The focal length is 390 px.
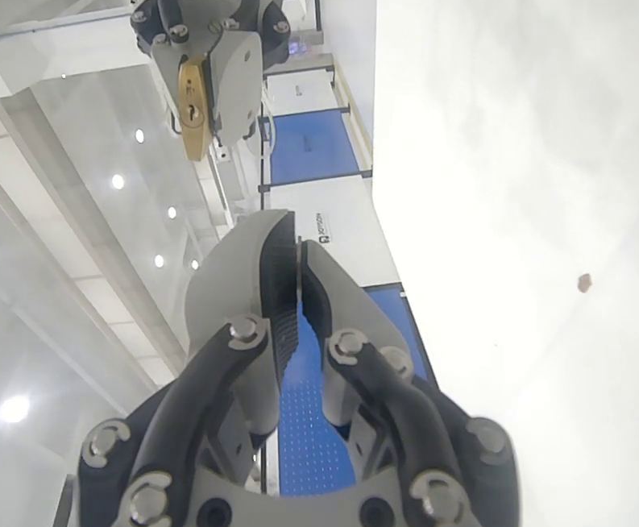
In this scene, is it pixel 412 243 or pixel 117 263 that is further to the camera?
pixel 117 263

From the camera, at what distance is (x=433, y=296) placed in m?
0.53

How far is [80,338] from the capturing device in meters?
4.13

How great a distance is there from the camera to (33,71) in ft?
9.55

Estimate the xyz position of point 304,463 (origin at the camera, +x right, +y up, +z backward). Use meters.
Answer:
(-0.077, -1.058, -2.062)

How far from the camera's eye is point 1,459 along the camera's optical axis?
119.69 inches

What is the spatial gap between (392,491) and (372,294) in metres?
2.78

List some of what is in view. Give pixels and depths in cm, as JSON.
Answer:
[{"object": "lock", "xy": [192, 107], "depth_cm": 17.0}]

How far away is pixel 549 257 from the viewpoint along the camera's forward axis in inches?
10.45

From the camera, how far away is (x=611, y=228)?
0.676ft

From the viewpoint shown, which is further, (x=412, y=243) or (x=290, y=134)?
(x=290, y=134)

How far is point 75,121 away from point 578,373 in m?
4.88

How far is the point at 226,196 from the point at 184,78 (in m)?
5.87

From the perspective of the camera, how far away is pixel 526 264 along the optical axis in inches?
11.65

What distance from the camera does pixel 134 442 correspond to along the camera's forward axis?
0.07 m

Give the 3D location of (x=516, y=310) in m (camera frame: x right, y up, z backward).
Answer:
(0.162, -0.039, -0.319)

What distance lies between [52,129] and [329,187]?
9.352 feet

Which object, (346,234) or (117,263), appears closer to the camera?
(346,234)
